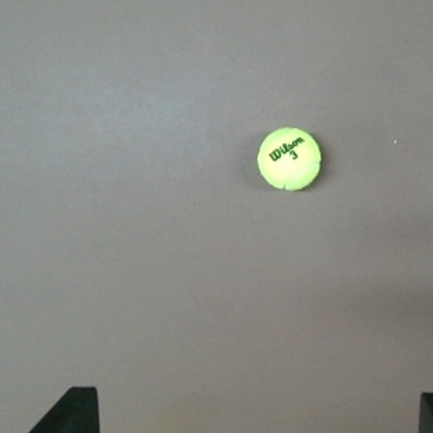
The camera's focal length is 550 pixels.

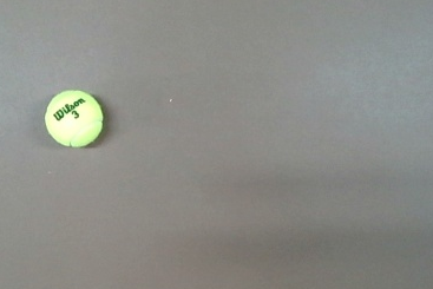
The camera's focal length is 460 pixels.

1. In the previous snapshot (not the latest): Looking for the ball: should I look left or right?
Right.
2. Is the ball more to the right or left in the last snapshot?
Left.
